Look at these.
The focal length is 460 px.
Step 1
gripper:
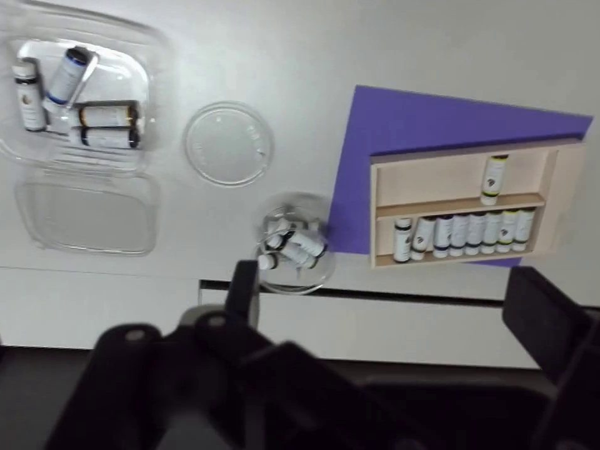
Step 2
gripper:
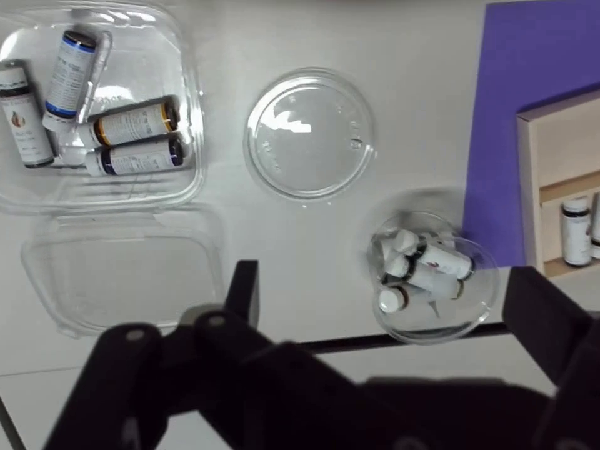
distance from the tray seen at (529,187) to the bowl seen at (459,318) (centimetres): 14
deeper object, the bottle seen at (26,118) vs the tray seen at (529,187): tray
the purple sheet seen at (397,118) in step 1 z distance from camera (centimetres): 60
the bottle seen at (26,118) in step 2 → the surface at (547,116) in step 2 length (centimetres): 44
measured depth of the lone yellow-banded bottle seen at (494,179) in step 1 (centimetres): 63
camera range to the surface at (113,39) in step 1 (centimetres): 53
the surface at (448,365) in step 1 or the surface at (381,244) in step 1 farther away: surface at (448,365) in step 1
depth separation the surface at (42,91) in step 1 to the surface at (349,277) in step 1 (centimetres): 20
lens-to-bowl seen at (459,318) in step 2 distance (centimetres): 46
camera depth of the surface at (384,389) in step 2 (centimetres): 9
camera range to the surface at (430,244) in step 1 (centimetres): 70
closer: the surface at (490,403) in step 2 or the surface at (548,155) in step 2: surface at (490,403) in step 2
